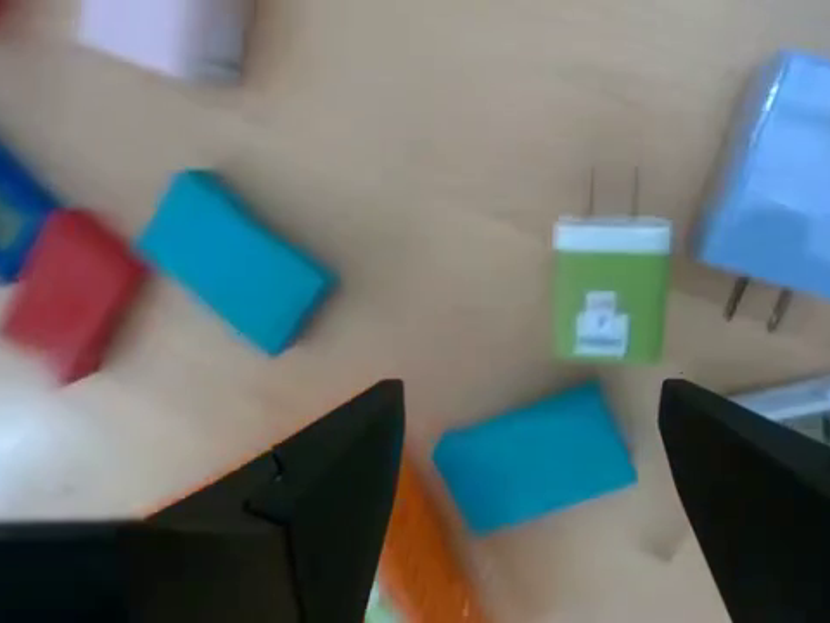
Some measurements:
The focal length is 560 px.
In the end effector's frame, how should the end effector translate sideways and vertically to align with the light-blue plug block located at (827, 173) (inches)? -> It's 2.9 inches to the right and 1.5 inches up in the gripper's frame.
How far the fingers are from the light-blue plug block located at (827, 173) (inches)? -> I'd put it at 3.8 inches.
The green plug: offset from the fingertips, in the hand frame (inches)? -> 0.9 inches to the right, 0.3 inches up and 1.9 inches forward.
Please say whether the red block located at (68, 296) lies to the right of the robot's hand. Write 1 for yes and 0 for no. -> 0
